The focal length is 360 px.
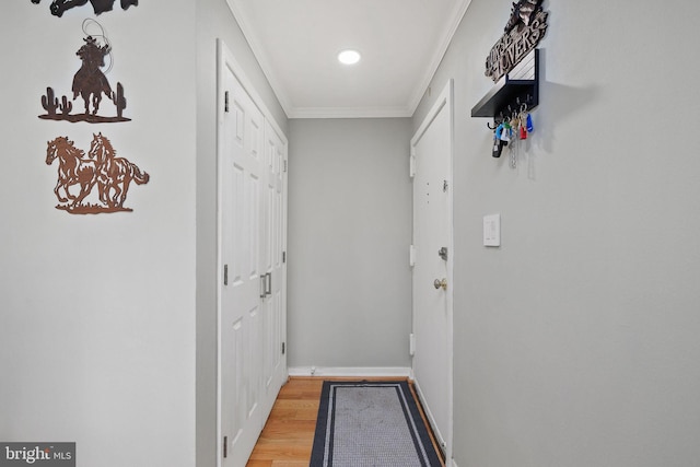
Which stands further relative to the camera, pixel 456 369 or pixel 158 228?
pixel 456 369

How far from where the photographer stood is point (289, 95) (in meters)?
2.86

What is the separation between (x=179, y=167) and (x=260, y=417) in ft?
5.45

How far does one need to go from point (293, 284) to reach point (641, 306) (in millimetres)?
2699

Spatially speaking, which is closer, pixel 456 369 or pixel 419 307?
pixel 456 369

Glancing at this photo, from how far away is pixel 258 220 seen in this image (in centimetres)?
221

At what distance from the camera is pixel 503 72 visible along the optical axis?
1.26 m

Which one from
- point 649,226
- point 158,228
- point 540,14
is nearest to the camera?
point 649,226

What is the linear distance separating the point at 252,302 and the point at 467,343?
1175 mm

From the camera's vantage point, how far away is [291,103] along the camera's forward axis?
3.01 metres

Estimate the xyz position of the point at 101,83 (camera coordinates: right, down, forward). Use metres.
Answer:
(-0.90, -0.54, 1.30)

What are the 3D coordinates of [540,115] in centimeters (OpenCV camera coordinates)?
(56, -35, 105)

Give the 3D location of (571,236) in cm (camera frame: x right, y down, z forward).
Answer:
(56, 1, 91)

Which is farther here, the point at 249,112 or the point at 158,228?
the point at 249,112

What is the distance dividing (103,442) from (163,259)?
0.71 metres

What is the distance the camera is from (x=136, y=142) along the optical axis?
131cm

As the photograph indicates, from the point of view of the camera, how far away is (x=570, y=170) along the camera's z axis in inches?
36.1

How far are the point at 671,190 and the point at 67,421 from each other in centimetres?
191

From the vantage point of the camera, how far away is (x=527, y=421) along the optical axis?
1121 millimetres

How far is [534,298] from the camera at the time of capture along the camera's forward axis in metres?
1.10

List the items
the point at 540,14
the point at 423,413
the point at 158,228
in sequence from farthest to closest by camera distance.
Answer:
the point at 423,413
the point at 158,228
the point at 540,14

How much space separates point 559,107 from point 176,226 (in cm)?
128

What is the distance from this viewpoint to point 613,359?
77 centimetres
